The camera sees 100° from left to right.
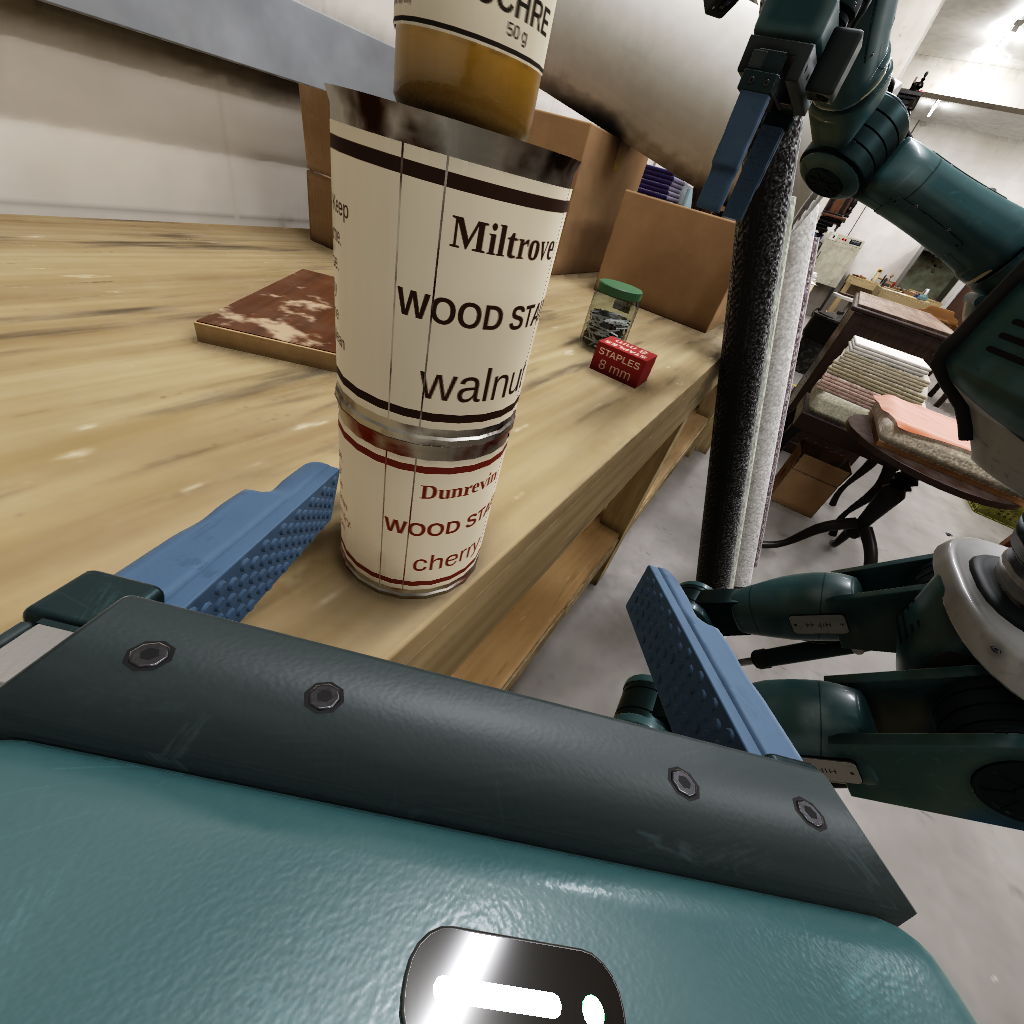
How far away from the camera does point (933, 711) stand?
48.5cm

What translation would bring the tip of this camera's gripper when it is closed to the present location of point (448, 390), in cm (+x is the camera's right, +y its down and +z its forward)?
(-1.9, -5.9, 1.8)

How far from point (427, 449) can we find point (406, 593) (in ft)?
0.324

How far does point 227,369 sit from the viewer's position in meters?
0.396

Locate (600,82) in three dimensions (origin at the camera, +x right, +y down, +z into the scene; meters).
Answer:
(0.195, -0.946, 0.947)

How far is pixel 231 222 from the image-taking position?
85.3cm

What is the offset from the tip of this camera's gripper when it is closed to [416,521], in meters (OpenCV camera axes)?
(-0.040, -0.006, 0.060)

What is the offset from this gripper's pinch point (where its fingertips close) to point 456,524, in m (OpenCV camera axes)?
(-0.022, -0.004, 0.071)

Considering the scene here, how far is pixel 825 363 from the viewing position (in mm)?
2582

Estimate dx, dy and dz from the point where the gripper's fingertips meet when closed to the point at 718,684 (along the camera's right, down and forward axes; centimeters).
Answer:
(5.7, 3.2, -4.6)

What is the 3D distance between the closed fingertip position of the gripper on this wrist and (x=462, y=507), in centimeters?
6.8

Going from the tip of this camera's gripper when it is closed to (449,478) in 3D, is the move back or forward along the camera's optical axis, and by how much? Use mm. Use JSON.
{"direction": "forward", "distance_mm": 47}

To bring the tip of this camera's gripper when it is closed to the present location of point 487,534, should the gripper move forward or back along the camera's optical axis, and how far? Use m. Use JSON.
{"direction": "forward", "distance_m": 0.154}

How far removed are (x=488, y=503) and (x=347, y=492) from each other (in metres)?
0.073

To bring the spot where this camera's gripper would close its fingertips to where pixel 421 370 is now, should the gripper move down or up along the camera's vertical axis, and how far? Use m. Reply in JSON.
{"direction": "up", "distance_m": 0.064}

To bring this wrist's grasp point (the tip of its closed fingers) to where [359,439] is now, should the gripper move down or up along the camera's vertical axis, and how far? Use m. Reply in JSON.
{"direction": "up", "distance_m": 0.043}

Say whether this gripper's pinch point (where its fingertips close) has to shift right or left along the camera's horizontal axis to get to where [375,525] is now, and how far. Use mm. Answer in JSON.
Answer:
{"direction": "left", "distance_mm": 62}

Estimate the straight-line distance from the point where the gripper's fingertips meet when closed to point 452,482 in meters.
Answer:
0.059

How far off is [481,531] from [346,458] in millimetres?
85

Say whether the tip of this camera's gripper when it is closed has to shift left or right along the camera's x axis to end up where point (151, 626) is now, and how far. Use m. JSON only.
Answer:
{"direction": "left", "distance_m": 0.039}
